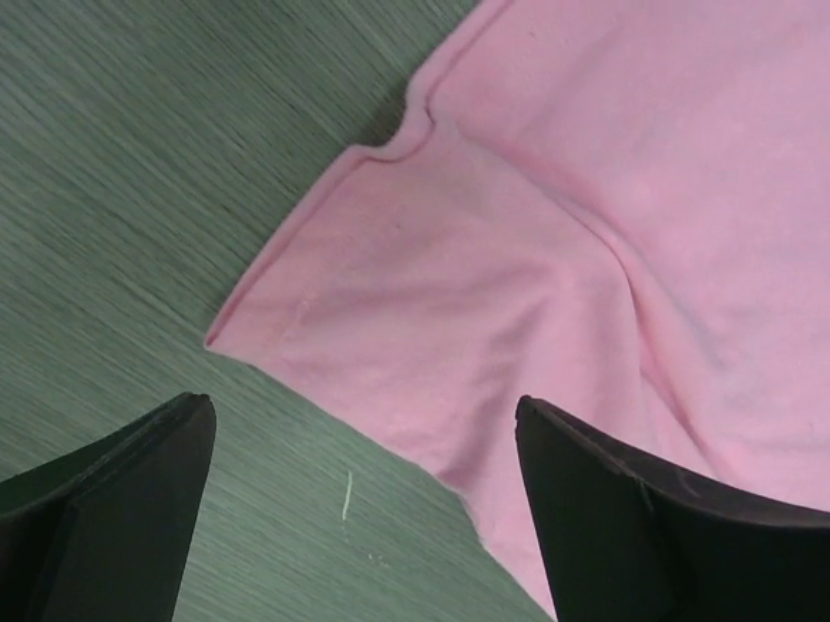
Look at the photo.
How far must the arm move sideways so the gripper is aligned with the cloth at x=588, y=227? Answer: 83 millimetres to the right
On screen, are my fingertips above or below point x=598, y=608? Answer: above
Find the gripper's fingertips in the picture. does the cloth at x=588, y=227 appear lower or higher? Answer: higher
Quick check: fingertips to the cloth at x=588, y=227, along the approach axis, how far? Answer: approx. 84 millimetres
